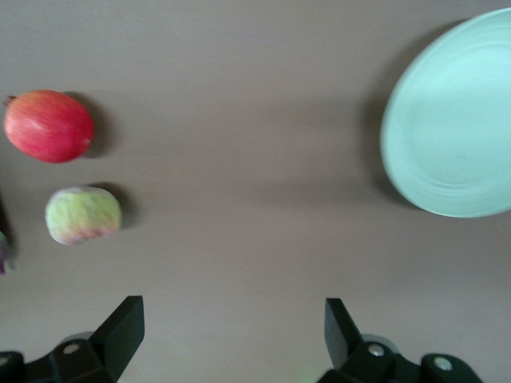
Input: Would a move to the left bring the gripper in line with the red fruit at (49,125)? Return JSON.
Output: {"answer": true}
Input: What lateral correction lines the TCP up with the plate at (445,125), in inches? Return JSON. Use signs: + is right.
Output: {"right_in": 9.1}
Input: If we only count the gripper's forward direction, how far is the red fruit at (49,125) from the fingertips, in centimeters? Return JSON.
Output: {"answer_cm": 16.0}
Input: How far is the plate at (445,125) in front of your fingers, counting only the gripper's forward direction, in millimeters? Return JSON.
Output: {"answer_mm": 203}
